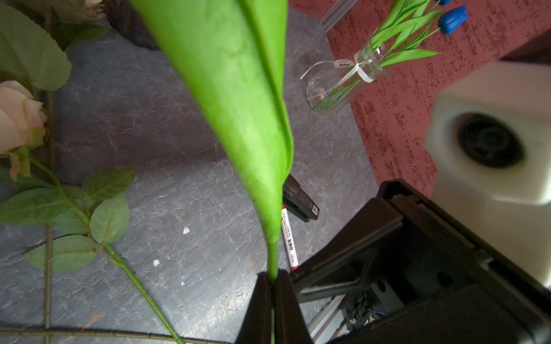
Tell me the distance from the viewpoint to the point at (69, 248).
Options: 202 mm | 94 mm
202 mm
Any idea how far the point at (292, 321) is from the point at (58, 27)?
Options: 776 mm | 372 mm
372 mm
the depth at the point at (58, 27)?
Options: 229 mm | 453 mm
229 mm
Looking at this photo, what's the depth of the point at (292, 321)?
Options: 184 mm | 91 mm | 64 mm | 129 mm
64 mm
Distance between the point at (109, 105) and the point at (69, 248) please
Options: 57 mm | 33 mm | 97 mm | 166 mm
166 mm
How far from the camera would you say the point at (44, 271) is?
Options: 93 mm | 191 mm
191 mm
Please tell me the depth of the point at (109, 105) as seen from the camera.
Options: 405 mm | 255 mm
255 mm
